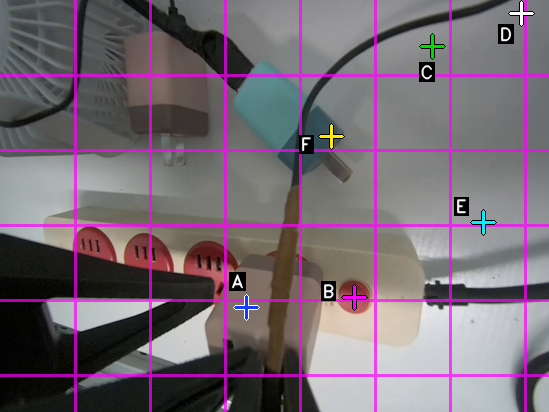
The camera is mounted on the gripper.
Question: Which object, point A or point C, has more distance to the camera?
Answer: Point C

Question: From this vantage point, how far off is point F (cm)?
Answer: 12 cm

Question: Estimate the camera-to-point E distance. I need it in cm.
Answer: 14 cm

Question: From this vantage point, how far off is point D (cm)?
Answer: 12 cm

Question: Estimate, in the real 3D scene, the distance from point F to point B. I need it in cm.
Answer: 8 cm

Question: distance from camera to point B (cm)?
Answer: 14 cm

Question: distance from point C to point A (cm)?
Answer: 14 cm

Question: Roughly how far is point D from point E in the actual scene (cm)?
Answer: 9 cm

